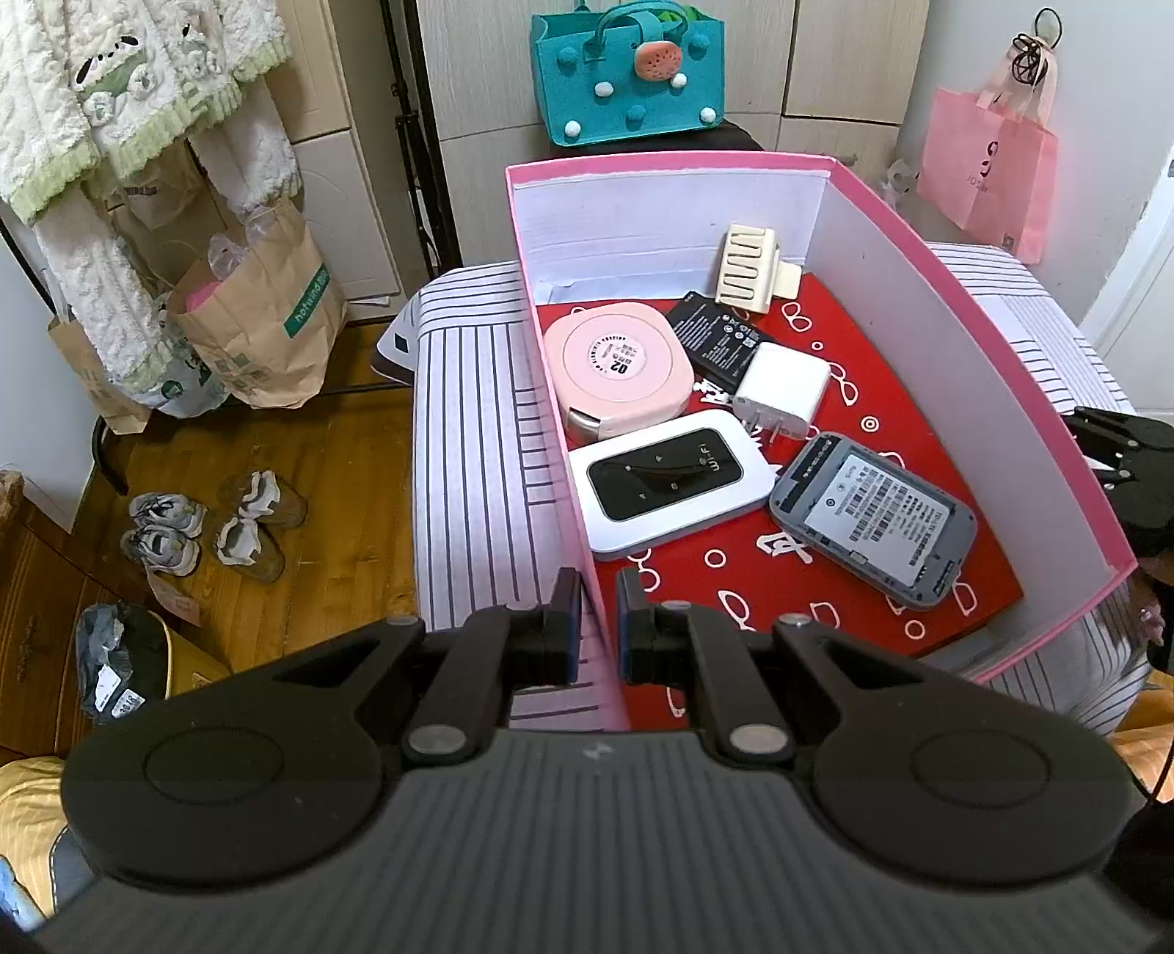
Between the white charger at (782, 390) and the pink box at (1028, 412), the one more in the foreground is the pink box.
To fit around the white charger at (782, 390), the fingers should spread 1.7 inches.
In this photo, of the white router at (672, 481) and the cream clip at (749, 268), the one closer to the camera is the white router.
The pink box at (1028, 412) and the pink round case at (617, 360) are 8.0 inches apart.
